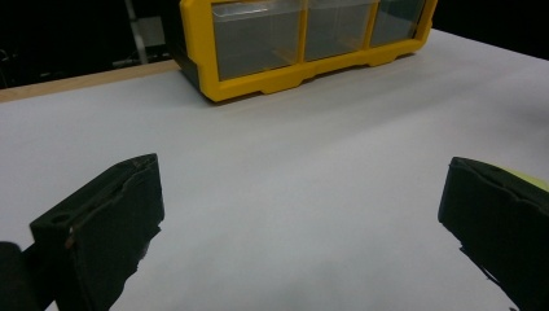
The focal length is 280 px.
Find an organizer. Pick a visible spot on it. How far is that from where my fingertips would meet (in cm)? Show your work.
Where the fingertips would meet: pixel (298, 174), depth ≈ 11.4 cm
Organizer: pixel (254, 46), depth ≈ 32.5 cm
Ahead = object depth - fingertip depth = 32.5 - 11.4 = 21.1 cm
Right of the fingertips ≈ -3.3 cm
Down from the fingertips ≈ -13.4 cm
Distance = √(ahead² + right² + down²) = √(21.1² + (-3.3)² + (-13.4)²) = 25.2 cm
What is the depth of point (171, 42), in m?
0.379
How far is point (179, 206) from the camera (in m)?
0.216
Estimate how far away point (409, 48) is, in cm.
46.2
